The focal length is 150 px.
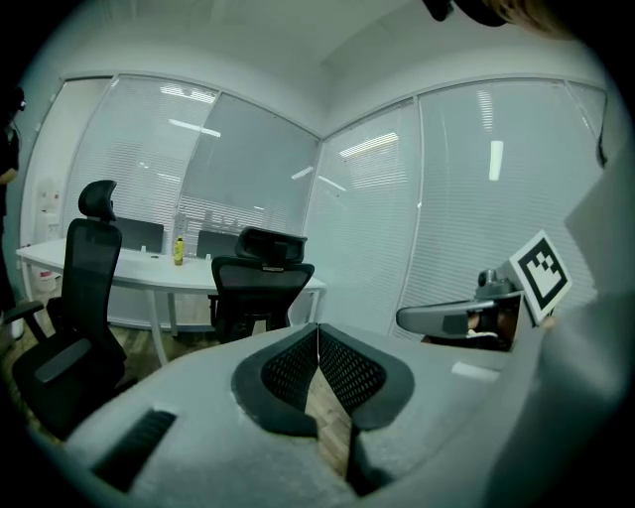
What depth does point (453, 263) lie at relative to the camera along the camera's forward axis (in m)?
0.629

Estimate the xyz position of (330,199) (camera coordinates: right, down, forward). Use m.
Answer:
(0.128, -0.503, 1.447)

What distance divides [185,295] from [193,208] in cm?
81.7

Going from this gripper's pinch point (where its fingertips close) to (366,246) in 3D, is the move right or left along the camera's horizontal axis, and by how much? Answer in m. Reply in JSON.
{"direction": "right", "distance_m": 0.349}

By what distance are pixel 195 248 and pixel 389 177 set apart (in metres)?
1.705

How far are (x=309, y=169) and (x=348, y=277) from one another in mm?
1362

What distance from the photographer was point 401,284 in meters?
0.836

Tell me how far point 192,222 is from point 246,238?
919 millimetres

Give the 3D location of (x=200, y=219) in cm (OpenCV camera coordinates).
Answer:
(-104.1, -27.1, 112.0)

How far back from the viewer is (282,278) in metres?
0.758

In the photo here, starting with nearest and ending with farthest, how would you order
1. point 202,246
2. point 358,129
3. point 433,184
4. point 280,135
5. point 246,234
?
point 246,234 < point 433,184 < point 202,246 < point 358,129 < point 280,135

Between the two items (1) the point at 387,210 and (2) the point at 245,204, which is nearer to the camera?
(1) the point at 387,210

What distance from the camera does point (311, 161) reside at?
1686 mm

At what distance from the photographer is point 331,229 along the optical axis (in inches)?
54.31

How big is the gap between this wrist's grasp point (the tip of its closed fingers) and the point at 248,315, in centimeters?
85.6

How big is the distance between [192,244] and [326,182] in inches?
57.28

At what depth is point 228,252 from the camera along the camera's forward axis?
1279 mm

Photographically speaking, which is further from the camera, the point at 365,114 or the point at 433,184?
the point at 365,114

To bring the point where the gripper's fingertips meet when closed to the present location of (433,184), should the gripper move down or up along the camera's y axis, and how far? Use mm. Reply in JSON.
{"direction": "up", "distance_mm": 461}

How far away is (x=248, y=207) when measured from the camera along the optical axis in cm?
136.4

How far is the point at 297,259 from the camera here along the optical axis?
0.778m

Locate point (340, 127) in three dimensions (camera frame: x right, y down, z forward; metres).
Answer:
(0.268, -1.448, 1.463)

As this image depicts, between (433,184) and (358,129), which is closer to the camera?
(433,184)

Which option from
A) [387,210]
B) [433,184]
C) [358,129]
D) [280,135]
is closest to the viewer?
[433,184]

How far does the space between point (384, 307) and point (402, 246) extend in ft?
1.335

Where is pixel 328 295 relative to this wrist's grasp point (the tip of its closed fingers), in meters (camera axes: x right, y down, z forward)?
(0.088, 0.346, 1.180)

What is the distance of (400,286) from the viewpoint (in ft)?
2.753
